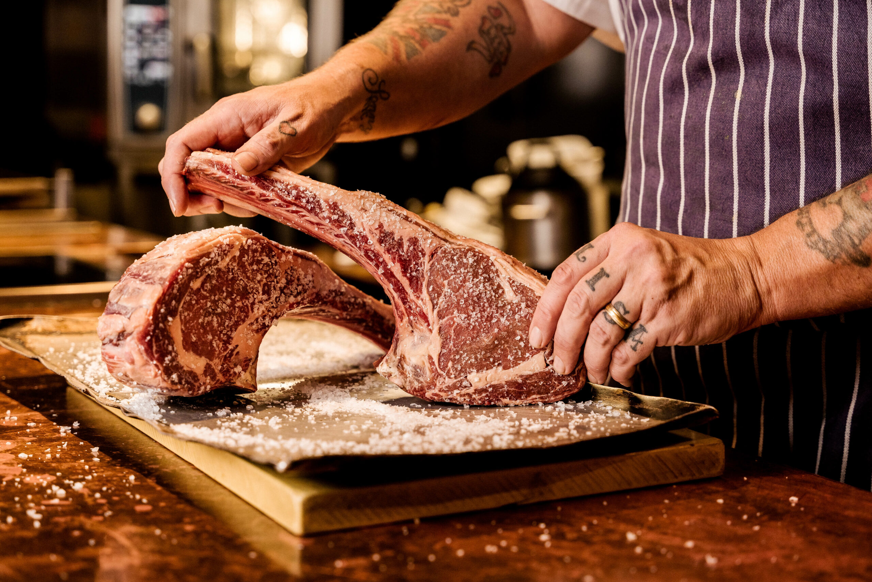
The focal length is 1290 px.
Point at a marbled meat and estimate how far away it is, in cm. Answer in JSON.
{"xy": [419, 282], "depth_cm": 106.2}
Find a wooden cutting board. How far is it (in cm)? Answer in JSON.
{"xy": [439, 478], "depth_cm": 86.4}
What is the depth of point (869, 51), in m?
1.06
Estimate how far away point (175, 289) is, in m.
0.99
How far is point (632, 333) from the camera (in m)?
0.98
